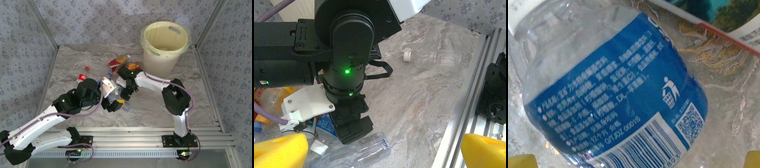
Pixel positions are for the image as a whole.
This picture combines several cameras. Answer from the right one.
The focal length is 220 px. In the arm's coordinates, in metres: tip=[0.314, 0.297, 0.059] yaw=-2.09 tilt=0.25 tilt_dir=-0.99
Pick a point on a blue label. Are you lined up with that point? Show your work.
Blue label: at (611, 130)
Where the gripper would land: (641, 162)
Error right in the picture ~ -0.011 m
Error up in the picture ~ 0.026 m
Picture right, in the arm's axes = (cos(yaw), sin(yaw)) = (cos(-2.09), sin(-2.09)) = (-0.496, -0.868)
Picture up, in the arm's axes = (-sin(yaw), cos(yaw)) = (0.868, -0.496)
Move = error right * picture right + error up * picture up = -0.011 * (-0.496, -0.868) + 0.026 * (0.868, -0.496) = (0.028, -0.003) m
New position = tip + move = (0.314, 0.297) + (0.028, -0.003) = (0.342, 0.294) m
Length of the move = sqrt(0.028**2 + (-0.003)**2) = 0.028 m
Lined up (within 0.02 m)? 0.028 >= 0.02, so no
